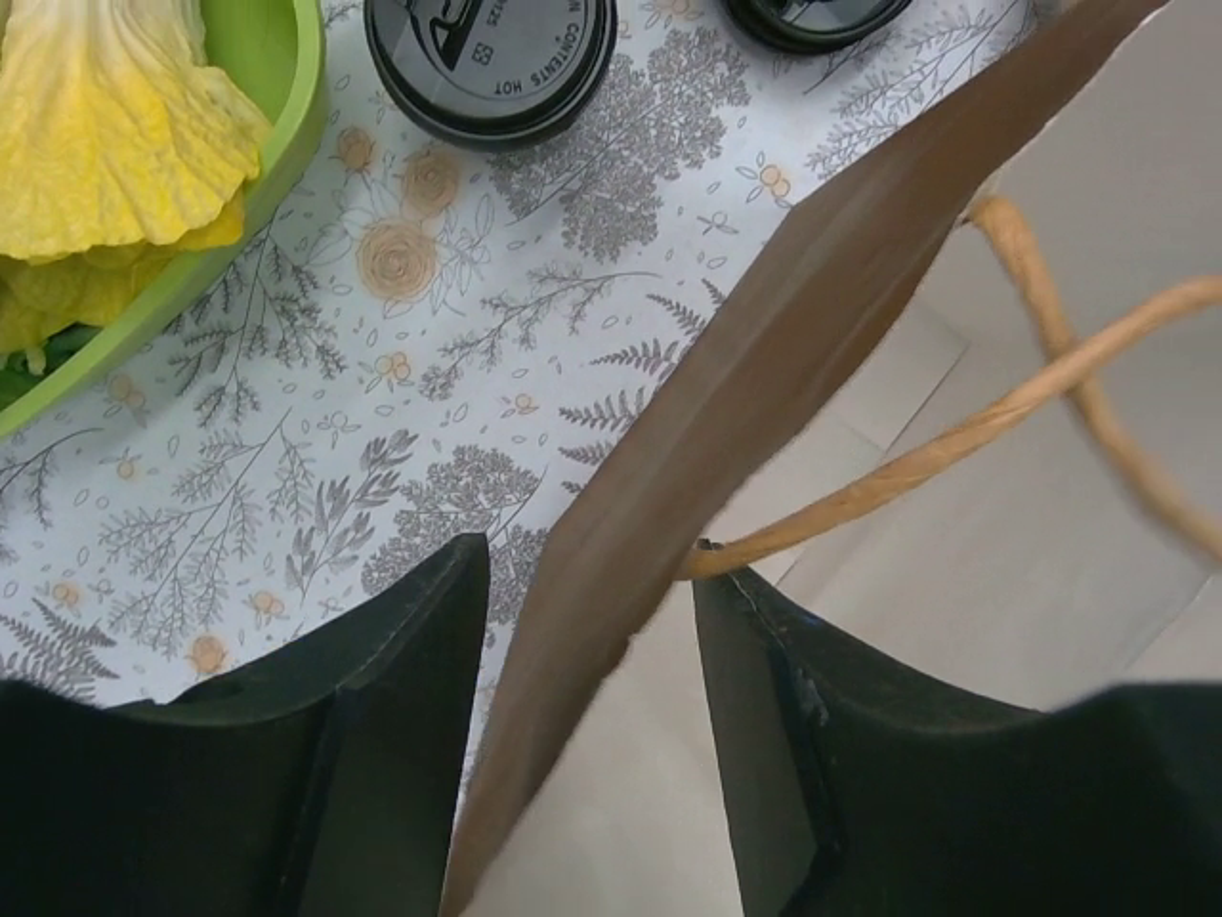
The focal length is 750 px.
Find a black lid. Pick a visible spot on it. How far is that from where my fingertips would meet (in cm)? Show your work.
Where the fingertips would meet: pixel (589, 556), depth ≈ 14.9 cm
Black lid: pixel (493, 75), depth ≈ 26.0 cm
Forward = object depth - fingertip depth = 26.0 - 14.9 = 11.1 cm
Right of the fingertips ≈ -3.4 cm
Down from the fingertips ≈ -15.4 cm
Distance = √(forward² + right² + down²) = √(11.1² + (-3.4)² + (-15.4)²) = 19.3 cm
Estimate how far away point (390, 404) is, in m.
0.380
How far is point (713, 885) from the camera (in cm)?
41.2
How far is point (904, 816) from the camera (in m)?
0.054
